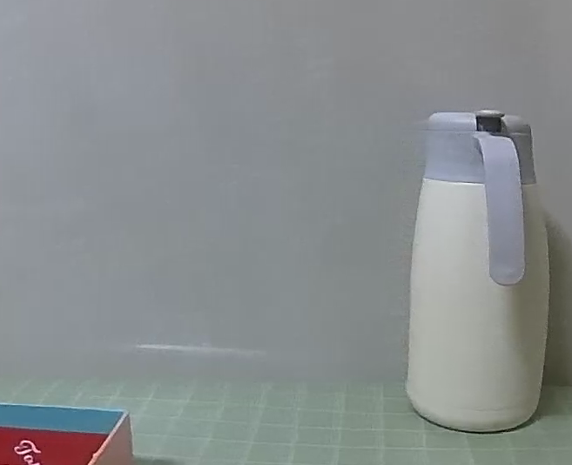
What's the camera depth reading for the surface at (388, 287)?
=> 0.644 m
Quick check: how far is the surface at (240, 337) from the surface at (558, 193)?
=> 0.363 m
What's the z-distance of the surface at (299, 57) from the camera?
=> 0.629 m
Tell me the distance between the surface at (388, 287) and the surface at (249, 390).
=> 0.173 m
Distance from the surface at (272, 190) to the surface at (299, 57)?
=> 0.138 m
I want to know how far the surface at (240, 337) is from the camera.
=> 0.673 m
What's the depth to the surface at (558, 193)?
=> 0.607 m
Need depth of the surface at (37, 97) from the camera.
=> 0.673 m
